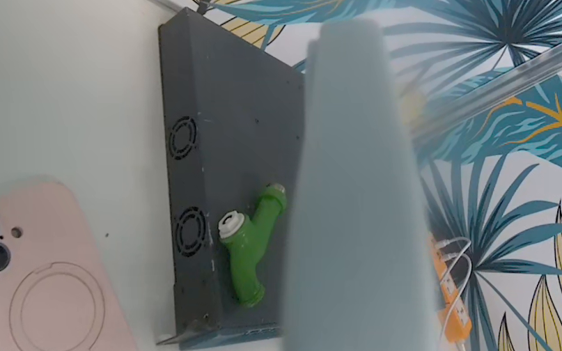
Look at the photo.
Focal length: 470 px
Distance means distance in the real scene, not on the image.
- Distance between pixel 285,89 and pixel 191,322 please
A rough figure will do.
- The distance is about 27 centimeters.
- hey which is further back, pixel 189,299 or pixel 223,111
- Pixel 223,111 lies farther out.
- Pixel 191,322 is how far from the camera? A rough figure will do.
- 37 centimeters.
